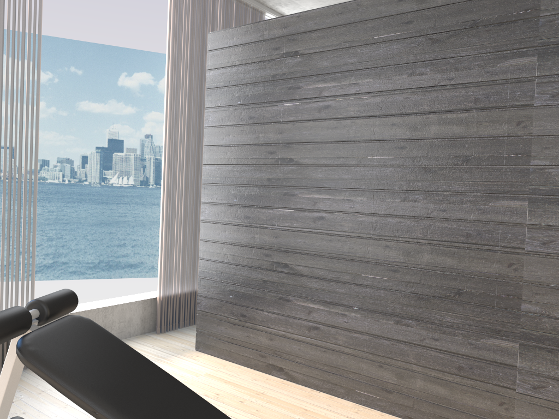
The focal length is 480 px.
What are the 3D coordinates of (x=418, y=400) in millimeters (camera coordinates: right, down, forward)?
(682, 936, 2367)

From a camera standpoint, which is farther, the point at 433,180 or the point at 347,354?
the point at 347,354

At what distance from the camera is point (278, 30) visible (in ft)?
9.42

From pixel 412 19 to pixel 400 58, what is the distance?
0.63 ft

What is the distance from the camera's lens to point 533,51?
2065mm

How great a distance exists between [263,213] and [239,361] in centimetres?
96

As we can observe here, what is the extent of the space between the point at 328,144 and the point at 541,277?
1.23 m

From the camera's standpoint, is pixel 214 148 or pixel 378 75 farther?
pixel 214 148

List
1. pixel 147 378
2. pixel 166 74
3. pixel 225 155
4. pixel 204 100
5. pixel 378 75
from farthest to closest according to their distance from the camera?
pixel 204 100, pixel 166 74, pixel 225 155, pixel 378 75, pixel 147 378

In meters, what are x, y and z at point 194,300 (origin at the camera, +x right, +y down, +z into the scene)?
(-0.69, 0.74, 3.93)

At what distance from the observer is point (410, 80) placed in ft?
7.84

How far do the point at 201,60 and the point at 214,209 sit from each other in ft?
4.40

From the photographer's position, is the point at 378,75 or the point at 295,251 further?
the point at 295,251

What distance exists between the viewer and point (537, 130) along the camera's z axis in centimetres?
206

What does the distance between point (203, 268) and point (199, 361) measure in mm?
598

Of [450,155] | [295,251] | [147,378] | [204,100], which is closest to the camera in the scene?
[147,378]

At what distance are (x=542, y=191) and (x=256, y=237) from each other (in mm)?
1583

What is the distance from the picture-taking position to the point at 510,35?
2.12 meters

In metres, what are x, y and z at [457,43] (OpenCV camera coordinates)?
(0.83, -0.77, 2.25)

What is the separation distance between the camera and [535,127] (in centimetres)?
206

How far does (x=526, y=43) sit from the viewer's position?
6.83ft

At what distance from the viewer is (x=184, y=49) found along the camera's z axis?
12.0 ft

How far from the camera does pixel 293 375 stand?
281cm
